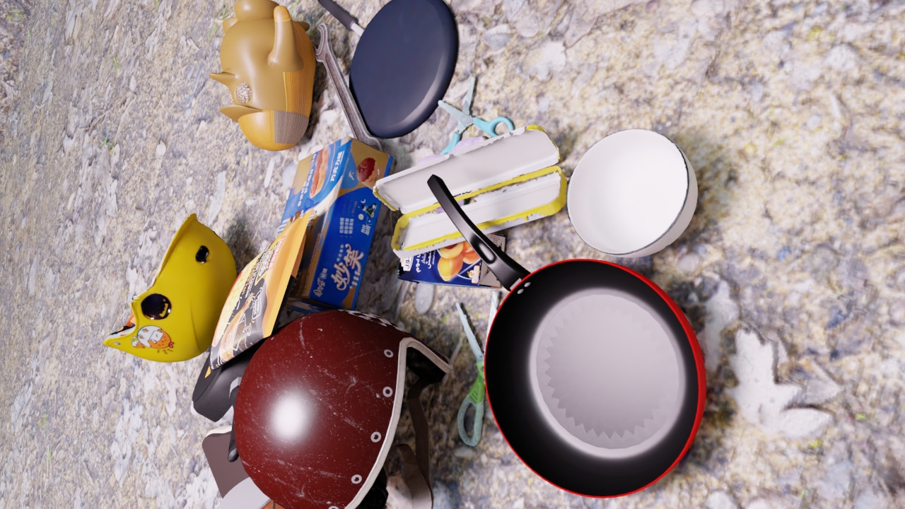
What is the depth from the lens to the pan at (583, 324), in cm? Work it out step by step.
Edge pixels: (431, 176), (658, 480)
Physical size parallel to the image plane ~ 36.1 cm
Size in pixels = sqrt((658 - 431)**2 + (480 - 176)**2) = 379 px
Focal length ~ 650 px
Distance from the camera = focal length * physical size / size in pixels = 650 * 36.1 / 379 = 61.9 cm
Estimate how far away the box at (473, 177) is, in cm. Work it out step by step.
Edge pixels: (391, 240), (566, 181)
Physical size parallel to the image plane ~ 19.5 cm
Size in pixels = sqrt((566 - 391)**2 + (240 - 181)**2) = 185 px
Distance from the camera = focal length * physical size / size in pixels = 650 * 19.5 / 185 = 68.5 cm
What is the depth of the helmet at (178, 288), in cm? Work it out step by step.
Edge pixels: (218, 235), (136, 356)
Physical size parallel to the image plane ~ 23.0 cm
Size in pixels = sqrt((218 - 136)**2 + (356 - 235)**2) = 146 px
Distance from the camera = focal length * physical size / size in pixels = 650 * 23.0 / 146 = 102.4 cm
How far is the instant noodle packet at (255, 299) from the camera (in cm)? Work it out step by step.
Edge pixels: (311, 210), (212, 368)
Physical size parallel to the image plane ~ 22.4 cm
Size in pixels = sqrt((311 - 212)**2 + (368 - 210)**2) = 186 px
Distance from the camera = focal length * physical size / size in pixels = 650 * 22.4 / 186 = 78.3 cm
